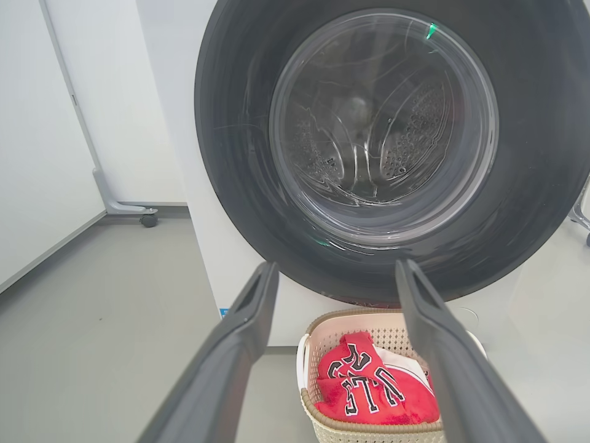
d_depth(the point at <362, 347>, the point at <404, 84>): 7 cm
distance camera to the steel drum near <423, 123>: 41 cm
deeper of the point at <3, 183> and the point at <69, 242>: the point at <69, 242>
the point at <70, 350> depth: 69 cm
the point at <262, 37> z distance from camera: 36 cm
